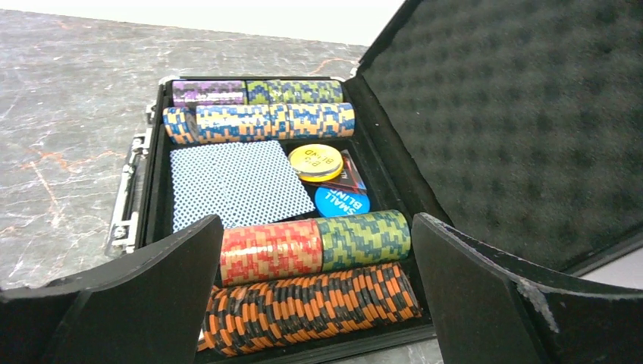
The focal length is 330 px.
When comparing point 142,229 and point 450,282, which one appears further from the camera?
point 142,229

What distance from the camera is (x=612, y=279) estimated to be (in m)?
0.270

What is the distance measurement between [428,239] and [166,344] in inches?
3.84

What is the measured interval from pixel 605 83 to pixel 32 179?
0.432 meters

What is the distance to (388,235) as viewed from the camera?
237 millimetres

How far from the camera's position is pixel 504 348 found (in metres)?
0.076

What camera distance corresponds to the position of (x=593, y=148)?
0.642ft

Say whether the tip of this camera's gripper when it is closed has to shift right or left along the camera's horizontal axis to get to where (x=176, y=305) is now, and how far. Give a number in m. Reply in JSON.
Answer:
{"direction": "left", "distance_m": 0.044}

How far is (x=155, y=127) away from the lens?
0.935 feet

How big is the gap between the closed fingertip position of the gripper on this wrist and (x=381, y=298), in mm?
90

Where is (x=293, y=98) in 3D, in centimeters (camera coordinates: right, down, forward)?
(-2.8, -8.9, 34.5)

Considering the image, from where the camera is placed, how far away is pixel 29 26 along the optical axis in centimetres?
44.6

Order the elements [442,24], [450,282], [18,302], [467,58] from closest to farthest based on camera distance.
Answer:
1. [18,302]
2. [450,282]
3. [467,58]
4. [442,24]

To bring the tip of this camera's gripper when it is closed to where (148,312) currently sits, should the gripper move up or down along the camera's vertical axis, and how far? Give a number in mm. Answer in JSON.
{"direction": "down", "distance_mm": 17}

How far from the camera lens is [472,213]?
0.250 m

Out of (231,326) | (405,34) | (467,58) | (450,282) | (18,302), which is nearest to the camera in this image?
(18,302)

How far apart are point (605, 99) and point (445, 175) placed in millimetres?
113

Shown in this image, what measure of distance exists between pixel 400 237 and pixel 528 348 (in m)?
0.171

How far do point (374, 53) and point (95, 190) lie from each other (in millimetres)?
315

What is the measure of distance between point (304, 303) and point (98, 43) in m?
0.461

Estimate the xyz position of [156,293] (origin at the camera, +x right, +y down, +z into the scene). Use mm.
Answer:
(-45, 31, 90)

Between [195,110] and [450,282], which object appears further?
[195,110]

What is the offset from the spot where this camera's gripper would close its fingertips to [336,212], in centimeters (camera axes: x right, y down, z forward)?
(1.5, 0.8, 13.0)

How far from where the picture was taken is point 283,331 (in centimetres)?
19.2

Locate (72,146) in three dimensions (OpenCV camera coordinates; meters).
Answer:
(-0.236, -0.035, 0.310)

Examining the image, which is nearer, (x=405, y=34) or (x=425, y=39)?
(x=425, y=39)

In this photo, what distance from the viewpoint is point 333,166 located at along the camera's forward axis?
29.9 cm
